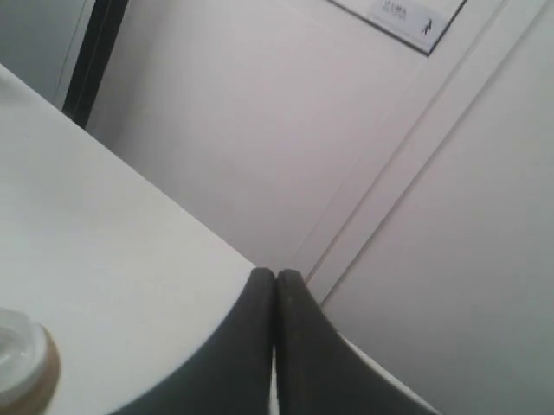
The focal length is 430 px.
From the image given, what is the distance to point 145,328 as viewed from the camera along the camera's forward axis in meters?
0.447

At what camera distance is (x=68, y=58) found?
3.948 ft

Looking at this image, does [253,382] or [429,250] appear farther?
[429,250]

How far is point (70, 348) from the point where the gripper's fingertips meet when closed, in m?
0.346

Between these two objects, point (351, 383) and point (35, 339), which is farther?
point (35, 339)

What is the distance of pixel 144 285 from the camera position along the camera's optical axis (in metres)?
0.497

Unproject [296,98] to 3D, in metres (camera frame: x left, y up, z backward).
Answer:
(-0.051, 0.225, -1.055)

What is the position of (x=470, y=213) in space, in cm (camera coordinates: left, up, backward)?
(-41.9, -5.2, -92.5)

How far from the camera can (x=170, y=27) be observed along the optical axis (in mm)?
1174

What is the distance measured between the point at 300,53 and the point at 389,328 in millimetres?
706

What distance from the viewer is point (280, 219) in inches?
44.68

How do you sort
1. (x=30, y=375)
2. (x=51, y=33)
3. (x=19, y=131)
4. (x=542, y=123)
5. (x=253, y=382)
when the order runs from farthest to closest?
(x=51, y=33)
(x=542, y=123)
(x=19, y=131)
(x=30, y=375)
(x=253, y=382)

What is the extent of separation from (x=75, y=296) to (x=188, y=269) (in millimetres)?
148

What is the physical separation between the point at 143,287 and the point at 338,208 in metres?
0.645

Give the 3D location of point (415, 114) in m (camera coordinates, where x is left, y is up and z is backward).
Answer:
(-0.307, 0.163, -0.939)

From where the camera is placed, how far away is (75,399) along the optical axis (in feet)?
1.166

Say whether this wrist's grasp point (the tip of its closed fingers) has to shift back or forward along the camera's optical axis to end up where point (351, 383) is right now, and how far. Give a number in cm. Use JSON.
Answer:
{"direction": "back", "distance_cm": 5.3}

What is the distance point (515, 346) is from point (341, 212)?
0.471m

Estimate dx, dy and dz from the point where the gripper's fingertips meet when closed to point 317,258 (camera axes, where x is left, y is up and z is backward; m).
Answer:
(-0.108, -0.150, -0.990)

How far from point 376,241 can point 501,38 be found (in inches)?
19.76

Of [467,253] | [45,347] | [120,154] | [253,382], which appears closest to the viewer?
[253,382]

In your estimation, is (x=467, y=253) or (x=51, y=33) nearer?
(x=467, y=253)

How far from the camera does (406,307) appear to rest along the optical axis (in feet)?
3.359

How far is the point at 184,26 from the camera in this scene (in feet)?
3.788

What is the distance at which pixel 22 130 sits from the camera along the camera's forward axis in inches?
25.59

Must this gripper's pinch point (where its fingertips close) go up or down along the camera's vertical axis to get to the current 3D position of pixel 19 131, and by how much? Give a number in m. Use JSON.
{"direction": "up", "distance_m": 0.117}

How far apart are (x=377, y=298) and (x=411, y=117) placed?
445mm
